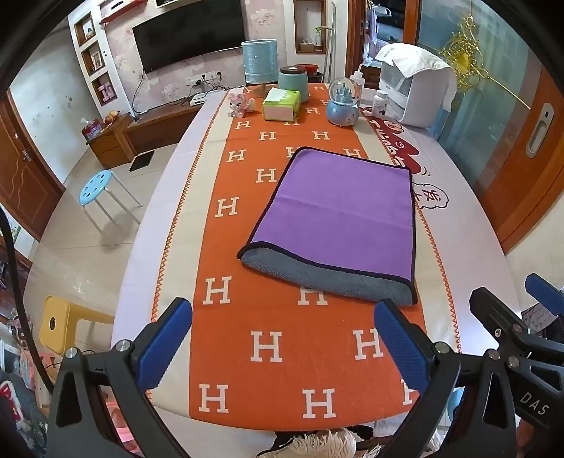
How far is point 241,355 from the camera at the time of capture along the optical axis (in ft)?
0.908

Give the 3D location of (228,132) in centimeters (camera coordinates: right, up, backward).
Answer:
(-15.6, 32.1, -59.1)

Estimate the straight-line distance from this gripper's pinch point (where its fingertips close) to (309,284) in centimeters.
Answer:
19.8

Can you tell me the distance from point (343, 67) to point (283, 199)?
1.721m

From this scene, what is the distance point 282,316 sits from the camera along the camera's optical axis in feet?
1.008

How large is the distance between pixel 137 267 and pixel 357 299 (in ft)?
1.339

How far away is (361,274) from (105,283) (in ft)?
5.389

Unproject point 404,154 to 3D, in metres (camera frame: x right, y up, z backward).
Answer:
(0.352, 0.240, -0.510)

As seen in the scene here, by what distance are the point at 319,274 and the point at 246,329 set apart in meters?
0.138

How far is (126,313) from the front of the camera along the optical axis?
309 mm

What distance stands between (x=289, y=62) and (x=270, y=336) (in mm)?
2196

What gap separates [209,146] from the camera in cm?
56.0

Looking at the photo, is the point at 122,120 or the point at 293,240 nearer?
the point at 293,240

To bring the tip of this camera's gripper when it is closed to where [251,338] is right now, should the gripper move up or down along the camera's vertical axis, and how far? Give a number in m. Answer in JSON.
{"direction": "down", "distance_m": 0.111}

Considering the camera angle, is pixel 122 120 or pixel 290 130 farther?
pixel 122 120

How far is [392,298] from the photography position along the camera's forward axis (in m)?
0.290

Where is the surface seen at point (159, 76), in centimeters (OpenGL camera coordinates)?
(-128.0, 171.6, -154.8)

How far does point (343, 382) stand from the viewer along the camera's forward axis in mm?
246

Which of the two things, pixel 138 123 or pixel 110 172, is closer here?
pixel 110 172

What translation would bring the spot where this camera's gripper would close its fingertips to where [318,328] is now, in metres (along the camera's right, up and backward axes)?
(0.055, -0.096, -0.163)

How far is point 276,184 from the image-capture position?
1.487ft

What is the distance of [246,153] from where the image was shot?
1.712 ft

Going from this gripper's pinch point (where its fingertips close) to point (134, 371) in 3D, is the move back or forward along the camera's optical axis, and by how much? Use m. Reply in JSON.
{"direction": "back", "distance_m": 0.076}

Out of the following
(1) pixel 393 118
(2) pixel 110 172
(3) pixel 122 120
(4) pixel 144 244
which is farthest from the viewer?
(3) pixel 122 120

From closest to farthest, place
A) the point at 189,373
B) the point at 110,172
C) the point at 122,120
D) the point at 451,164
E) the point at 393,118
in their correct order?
the point at 189,373 → the point at 451,164 → the point at 393,118 → the point at 110,172 → the point at 122,120

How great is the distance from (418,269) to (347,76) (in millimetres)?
1701

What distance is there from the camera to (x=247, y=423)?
218mm
